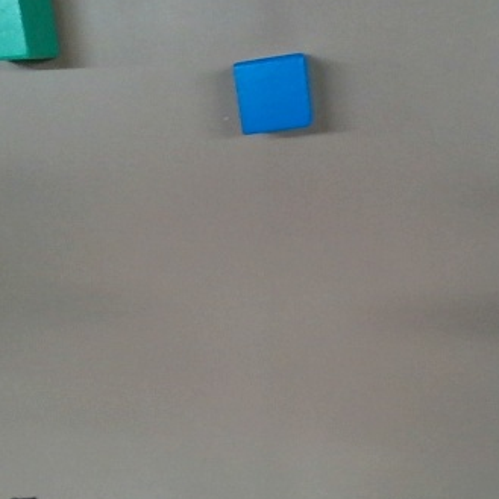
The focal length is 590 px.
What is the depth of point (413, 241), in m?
0.485
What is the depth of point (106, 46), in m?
0.462
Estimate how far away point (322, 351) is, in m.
0.536
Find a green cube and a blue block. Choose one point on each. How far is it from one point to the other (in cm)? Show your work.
Green cube: at (6, 18), depth: about 41.8 cm
Blue block: at (273, 88), depth: about 41.0 cm
Difference in the image plane: about 19.9 cm
Depth difference = 41.8 - 41.0 = 0.8 cm
Distance = sqrt(difference in the image plane^2 + depth difference^2) = sqrt(19.9^2 + 0.8^2) = 19.9 cm
